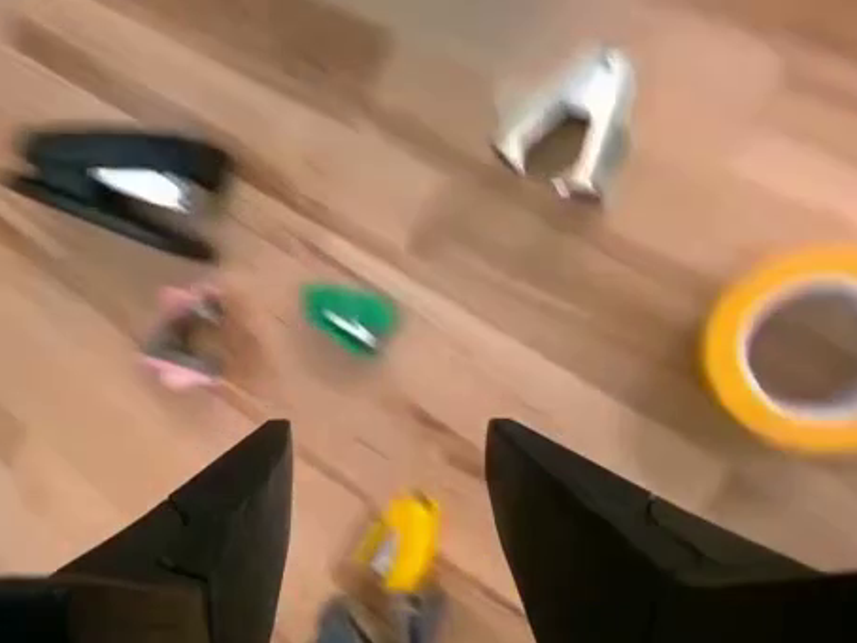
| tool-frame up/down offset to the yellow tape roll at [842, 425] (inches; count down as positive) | 1.2 |
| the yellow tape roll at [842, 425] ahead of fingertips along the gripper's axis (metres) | 0.061 |
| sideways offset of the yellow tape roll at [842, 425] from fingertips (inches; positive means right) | 5.3 |
